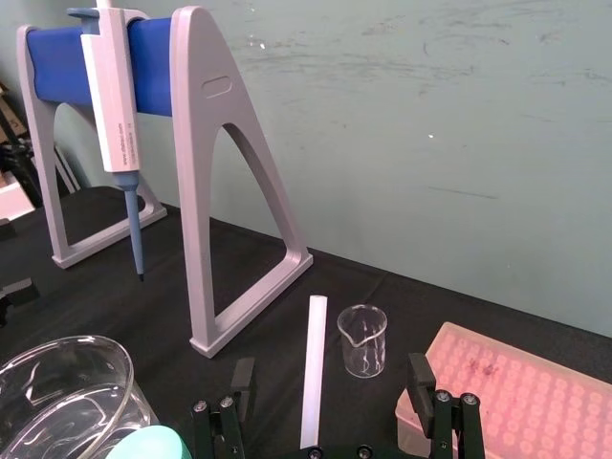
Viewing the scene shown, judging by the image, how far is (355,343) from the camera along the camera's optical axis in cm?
28.7

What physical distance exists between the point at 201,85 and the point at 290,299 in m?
0.229

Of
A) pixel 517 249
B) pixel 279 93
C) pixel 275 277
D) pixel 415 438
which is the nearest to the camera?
pixel 415 438

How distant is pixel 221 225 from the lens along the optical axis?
547mm

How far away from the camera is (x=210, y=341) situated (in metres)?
0.345

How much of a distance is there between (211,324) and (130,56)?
0.764 feet

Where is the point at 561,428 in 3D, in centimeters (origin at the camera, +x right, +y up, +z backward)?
(14.5, -11.1, -21.4)

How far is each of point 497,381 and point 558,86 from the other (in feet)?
1.305

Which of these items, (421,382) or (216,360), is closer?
(421,382)

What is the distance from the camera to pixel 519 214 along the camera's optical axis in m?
0.567

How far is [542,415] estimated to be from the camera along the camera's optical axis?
22.2cm

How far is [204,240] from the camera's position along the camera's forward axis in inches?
12.22

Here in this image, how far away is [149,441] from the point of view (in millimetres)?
157

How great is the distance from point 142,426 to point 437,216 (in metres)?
0.562

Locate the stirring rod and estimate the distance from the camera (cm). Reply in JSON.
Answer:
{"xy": [313, 363], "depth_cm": 15.7}

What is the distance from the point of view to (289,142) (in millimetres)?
753

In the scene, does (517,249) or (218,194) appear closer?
(517,249)

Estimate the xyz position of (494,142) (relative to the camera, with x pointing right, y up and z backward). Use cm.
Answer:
(26.4, 13.4, -53.4)
